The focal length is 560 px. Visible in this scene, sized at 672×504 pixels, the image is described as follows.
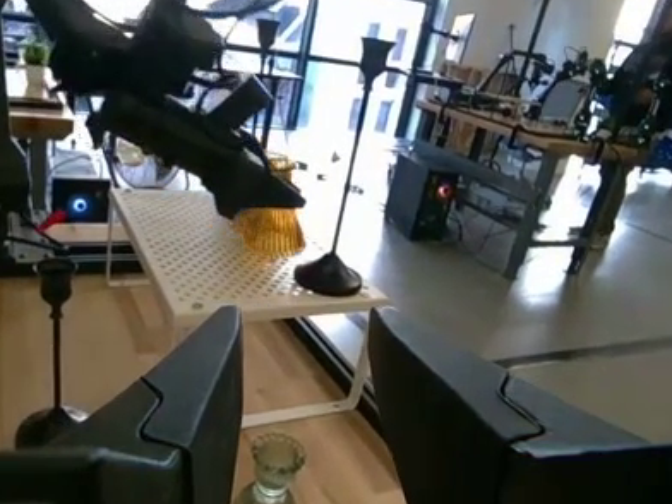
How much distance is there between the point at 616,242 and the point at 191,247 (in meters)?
4.653

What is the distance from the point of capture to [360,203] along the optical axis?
4.416 metres

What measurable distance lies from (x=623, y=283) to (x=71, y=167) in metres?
3.344

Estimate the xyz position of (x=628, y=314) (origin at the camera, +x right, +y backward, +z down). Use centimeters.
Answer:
(161.3, -333.7, 34.6)

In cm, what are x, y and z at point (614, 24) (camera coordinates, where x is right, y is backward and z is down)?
(202.7, -433.3, -167.3)

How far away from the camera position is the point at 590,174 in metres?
3.750

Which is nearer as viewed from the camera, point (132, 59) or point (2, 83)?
point (132, 59)

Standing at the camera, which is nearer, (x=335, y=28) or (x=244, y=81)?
(x=244, y=81)

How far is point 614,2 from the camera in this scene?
4304 mm

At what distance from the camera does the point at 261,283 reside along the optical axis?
0.531m

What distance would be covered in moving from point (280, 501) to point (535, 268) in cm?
359.8

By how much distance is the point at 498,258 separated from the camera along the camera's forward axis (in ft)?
12.000

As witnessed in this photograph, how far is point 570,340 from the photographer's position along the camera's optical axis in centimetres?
288.9

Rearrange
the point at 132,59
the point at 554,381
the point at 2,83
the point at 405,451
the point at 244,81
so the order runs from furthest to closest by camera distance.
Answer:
the point at 554,381 → the point at 2,83 → the point at 244,81 → the point at 132,59 → the point at 405,451

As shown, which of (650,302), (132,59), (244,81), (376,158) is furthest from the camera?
(376,158)

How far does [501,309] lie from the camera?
3.051 meters

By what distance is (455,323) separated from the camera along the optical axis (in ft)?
9.240

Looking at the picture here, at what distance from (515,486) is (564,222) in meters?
4.061

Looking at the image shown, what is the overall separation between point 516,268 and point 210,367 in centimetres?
361.7

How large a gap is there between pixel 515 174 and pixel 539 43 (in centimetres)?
157.7

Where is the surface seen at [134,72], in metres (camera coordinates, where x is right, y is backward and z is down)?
(-0.174, -0.461, -0.155)

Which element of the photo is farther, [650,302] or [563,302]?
[650,302]

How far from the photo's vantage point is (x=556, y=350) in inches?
107.95
